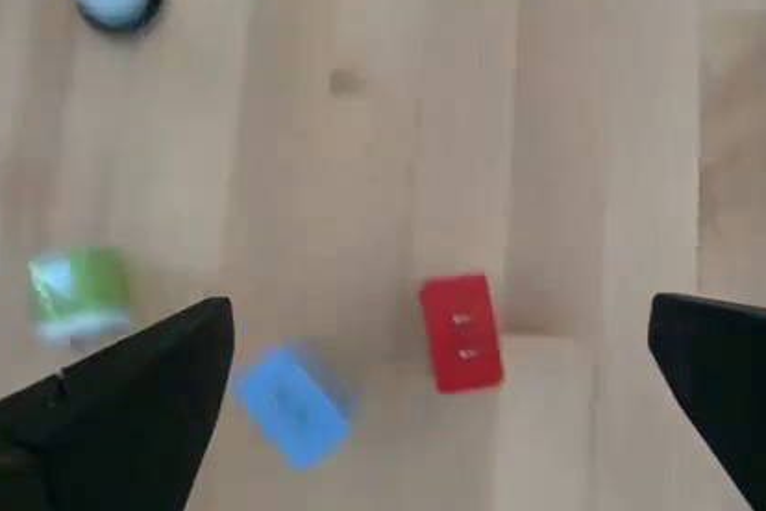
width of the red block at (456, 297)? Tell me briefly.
Around 0.027 meters across.
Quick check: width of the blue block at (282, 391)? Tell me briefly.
0.032 meters wide.
